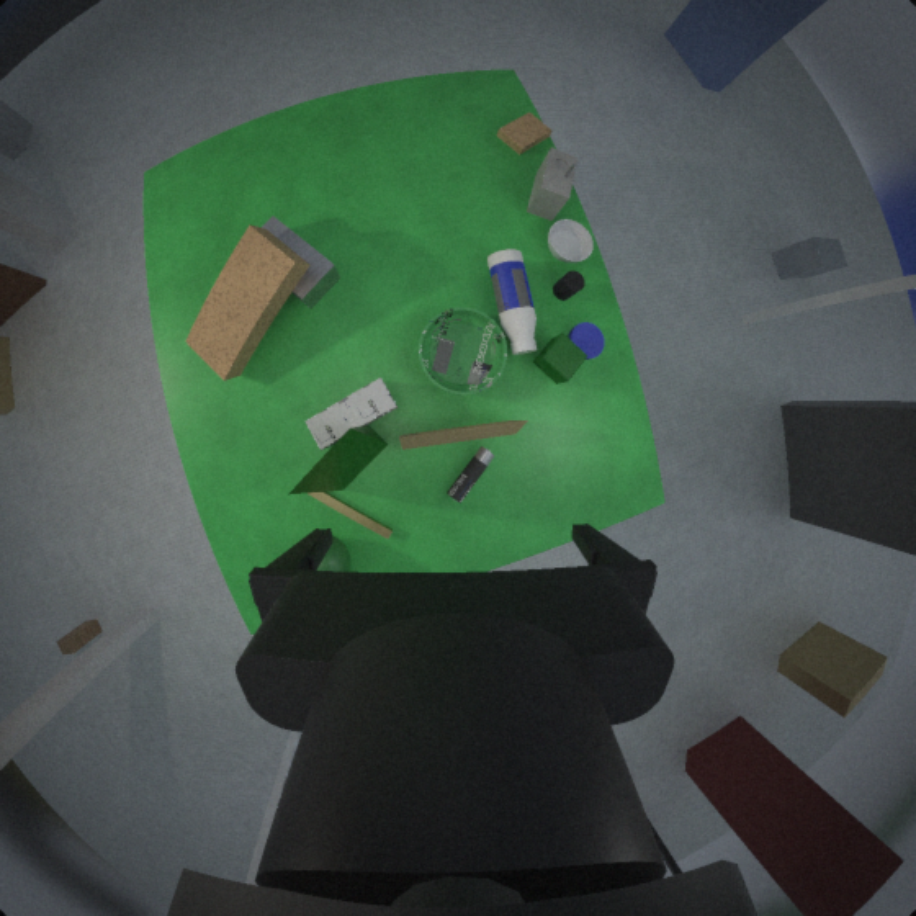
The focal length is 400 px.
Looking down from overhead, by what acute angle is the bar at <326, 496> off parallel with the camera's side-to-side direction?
about 31 deg

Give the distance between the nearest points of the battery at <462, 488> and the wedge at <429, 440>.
about 1 centimetre

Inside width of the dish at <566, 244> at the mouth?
about 6 centimetres

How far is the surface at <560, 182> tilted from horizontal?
about 3 deg

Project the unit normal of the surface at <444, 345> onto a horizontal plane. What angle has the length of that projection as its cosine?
about 90 deg

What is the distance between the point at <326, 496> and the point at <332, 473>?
about 9 centimetres

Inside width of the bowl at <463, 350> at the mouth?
about 10 centimetres

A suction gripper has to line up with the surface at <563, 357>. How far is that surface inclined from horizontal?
about 0 deg

